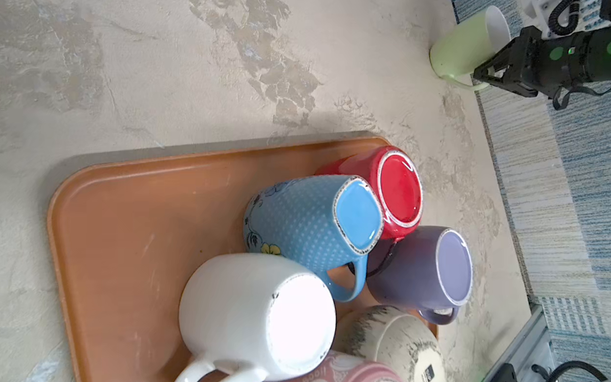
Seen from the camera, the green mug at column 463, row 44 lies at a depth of 53.5 cm.
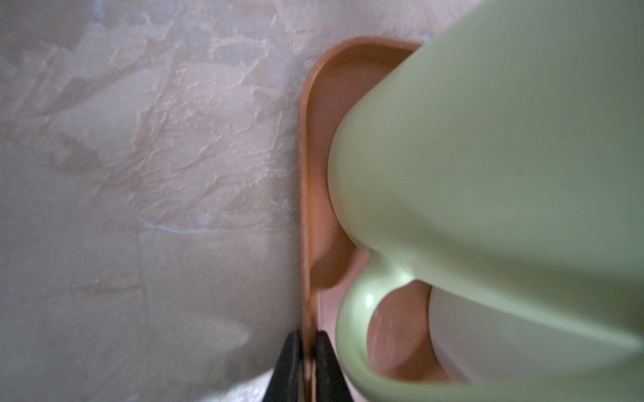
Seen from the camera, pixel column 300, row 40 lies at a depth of 10.4 cm.
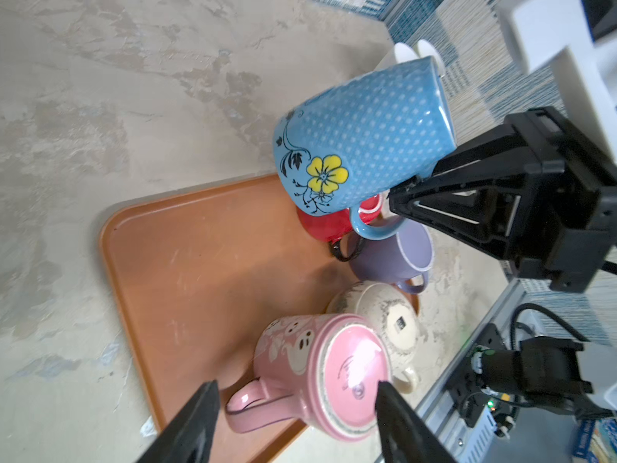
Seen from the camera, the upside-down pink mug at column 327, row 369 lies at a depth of 19.8 cm.
